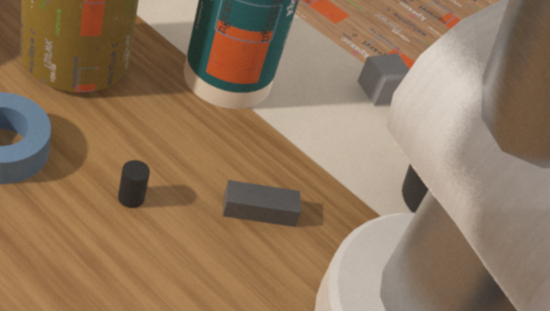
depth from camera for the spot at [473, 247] I'd say 379mm.
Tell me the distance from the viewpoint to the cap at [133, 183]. About 486mm from the camera.
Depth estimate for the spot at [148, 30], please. 615mm from the camera.
